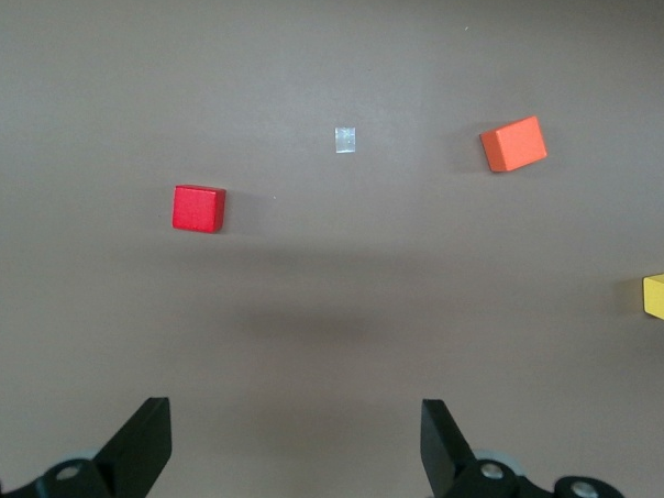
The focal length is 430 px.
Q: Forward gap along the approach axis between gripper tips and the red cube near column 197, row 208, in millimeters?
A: 337
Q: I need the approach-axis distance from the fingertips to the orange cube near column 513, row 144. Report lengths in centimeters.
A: 33.5
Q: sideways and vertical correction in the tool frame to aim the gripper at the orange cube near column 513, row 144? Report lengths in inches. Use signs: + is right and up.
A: [+8.9, +6.0]
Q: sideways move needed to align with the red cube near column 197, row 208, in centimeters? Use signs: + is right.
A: -13.7
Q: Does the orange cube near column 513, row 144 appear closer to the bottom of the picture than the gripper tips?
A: no
